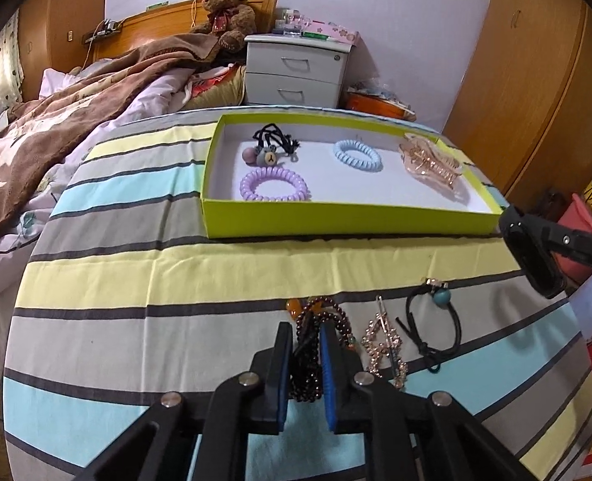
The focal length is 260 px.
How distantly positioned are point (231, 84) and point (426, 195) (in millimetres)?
924

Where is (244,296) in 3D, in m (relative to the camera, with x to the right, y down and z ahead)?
(-0.031, 0.033, 0.147)

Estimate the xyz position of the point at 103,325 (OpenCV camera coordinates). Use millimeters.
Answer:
(-121, 49, 118)

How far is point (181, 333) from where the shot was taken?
126 mm

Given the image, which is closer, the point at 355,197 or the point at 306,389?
the point at 306,389

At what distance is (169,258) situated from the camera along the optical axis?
15.7 centimetres

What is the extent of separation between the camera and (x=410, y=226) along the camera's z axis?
0.615 ft

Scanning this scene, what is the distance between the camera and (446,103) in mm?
1115

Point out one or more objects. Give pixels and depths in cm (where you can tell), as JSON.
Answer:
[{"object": "rhinestone hair clip", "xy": [385, 346], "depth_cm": 13.4}, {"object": "brown blanket", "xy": [60, 115]}, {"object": "dark beaded bracelet", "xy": [308, 363]}, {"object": "striped tablecloth", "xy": [183, 268], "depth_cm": 15.3}, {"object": "bear hair tie", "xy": [269, 148]}, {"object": "blue coil tie", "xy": [357, 156]}]

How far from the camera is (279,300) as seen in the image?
0.148 metres

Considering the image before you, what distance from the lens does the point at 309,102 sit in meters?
0.927

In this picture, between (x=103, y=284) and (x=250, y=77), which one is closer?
(x=103, y=284)

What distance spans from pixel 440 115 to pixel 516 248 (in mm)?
1487

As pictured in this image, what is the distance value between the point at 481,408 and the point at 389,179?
22.5 centimetres

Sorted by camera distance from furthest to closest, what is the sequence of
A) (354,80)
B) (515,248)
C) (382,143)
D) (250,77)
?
(354,80)
(250,77)
(382,143)
(515,248)

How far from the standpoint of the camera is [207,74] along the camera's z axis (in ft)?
2.615

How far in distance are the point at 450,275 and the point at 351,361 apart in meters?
0.139

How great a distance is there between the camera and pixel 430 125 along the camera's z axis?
124.8 cm
